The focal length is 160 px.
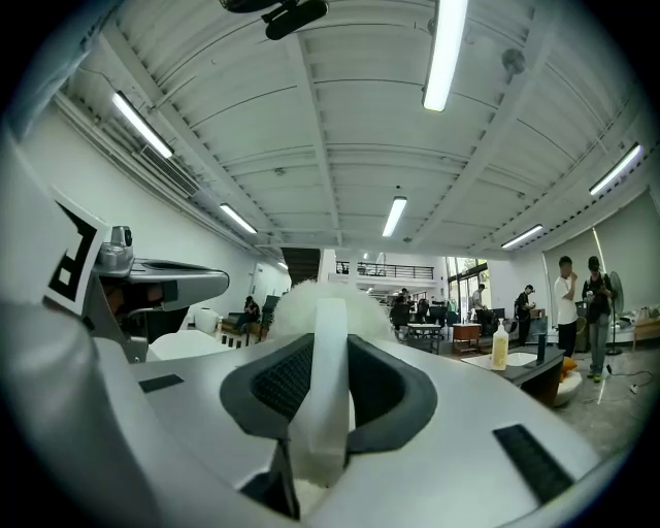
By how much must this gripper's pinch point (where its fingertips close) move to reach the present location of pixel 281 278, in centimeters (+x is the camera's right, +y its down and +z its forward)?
(-189.6, 71.7, 570.9)

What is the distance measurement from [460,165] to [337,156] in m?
1.615

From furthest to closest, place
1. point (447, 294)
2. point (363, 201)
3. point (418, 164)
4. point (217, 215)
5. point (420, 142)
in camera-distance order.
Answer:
point (447, 294) → point (217, 215) → point (363, 201) → point (418, 164) → point (420, 142)

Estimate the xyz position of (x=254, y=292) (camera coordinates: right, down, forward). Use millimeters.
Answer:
(-2712, 1189, 5173)

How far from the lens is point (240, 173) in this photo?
215.5 cm

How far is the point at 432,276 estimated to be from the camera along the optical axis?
5.521 meters

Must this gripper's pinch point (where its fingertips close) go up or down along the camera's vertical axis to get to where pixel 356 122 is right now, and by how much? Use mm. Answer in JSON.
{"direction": "up", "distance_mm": 1482}

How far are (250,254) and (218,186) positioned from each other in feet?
10.451

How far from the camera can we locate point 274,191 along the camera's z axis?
8.537 feet

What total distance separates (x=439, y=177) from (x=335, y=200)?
1681 millimetres

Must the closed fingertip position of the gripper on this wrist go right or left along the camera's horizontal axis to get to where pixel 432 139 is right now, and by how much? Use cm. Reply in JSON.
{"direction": "right", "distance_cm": 114.0}

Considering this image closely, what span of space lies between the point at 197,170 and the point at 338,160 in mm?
2410

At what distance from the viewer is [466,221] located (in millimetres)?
2592

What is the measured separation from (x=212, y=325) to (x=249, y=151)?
384.4 centimetres

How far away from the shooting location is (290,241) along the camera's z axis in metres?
4.512

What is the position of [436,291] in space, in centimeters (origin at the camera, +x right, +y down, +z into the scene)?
(419.4, 128.8, 546.0)

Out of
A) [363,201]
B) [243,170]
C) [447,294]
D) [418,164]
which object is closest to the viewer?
[418,164]

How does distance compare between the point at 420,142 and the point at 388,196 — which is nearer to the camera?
the point at 420,142

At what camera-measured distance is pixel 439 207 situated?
229.7 centimetres

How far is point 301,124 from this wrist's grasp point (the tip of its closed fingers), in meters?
2.021

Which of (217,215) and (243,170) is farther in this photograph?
(217,215)

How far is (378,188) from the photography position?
2269mm

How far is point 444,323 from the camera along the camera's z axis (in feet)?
12.225

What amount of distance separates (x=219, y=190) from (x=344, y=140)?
2564 mm

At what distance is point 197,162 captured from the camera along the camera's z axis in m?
1.809

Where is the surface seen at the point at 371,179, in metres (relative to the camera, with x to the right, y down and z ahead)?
(0.602, -1.160, 2.124)

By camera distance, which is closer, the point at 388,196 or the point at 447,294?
the point at 388,196
